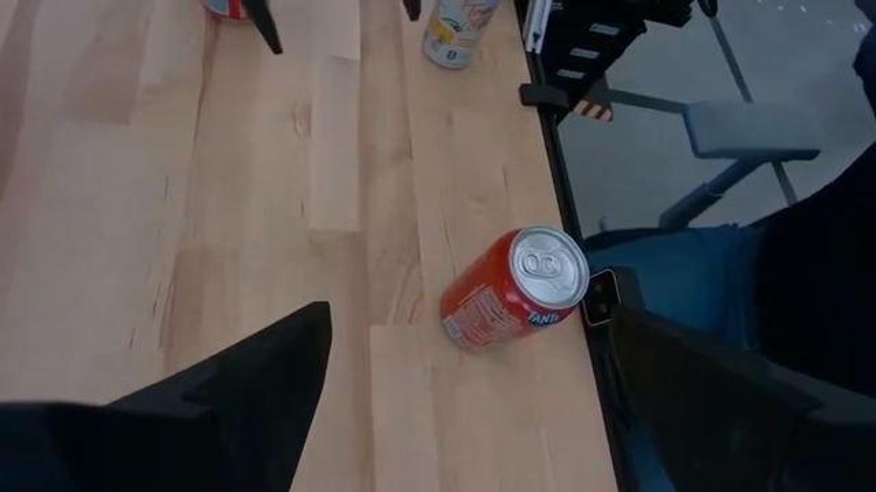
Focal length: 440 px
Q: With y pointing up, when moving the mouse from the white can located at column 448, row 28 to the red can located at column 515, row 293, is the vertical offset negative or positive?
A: Negative.
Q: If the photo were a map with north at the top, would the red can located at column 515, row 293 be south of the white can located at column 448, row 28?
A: Yes.
